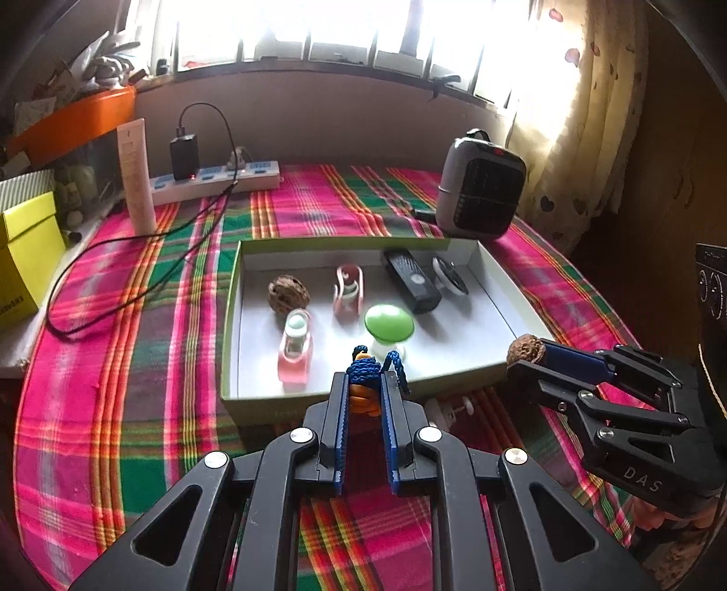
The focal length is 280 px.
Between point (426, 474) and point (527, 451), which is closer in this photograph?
point (426, 474)

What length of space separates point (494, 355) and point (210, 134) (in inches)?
24.18

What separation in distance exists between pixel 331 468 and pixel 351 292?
0.167 m

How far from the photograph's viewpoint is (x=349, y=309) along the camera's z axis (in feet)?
0.736

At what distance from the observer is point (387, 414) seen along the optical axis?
0.091 metres

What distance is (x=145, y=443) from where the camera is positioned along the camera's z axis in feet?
0.399

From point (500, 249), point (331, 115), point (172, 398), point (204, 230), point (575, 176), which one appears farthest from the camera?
point (575, 176)

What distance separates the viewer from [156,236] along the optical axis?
26.4 cm

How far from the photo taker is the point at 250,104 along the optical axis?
16.43 inches

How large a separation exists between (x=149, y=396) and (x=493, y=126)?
87.9 cm

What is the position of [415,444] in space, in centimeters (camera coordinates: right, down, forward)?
(1.6, 4.1, 7.6)

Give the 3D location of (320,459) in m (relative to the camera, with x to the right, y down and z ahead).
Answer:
(-0.012, 0.044, 0.073)

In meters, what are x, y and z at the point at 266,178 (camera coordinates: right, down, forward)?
(-0.143, -0.192, 0.366)

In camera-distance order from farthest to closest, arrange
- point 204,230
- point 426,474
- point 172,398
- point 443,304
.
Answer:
1. point 204,230
2. point 443,304
3. point 172,398
4. point 426,474

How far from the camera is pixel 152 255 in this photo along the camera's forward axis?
24.1 cm

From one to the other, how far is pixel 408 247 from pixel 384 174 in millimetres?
314

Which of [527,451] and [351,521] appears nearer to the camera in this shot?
[351,521]

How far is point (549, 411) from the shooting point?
18.5 centimetres

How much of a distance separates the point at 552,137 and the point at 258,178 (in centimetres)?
76.7

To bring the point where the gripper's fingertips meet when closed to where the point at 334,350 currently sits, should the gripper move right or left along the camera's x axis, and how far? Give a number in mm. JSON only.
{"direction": "left", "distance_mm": 21}

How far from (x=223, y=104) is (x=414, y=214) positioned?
0.444 m

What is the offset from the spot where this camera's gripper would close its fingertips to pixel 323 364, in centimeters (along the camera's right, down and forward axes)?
(-2.7, 0.3, 5.8)

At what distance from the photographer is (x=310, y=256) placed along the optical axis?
245 millimetres

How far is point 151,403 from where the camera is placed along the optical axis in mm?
141

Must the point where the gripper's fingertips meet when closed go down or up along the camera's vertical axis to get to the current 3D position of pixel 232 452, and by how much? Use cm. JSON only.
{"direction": "down", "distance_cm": 4.9}

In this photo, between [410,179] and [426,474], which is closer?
[426,474]

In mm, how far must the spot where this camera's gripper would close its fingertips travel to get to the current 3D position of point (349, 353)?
68
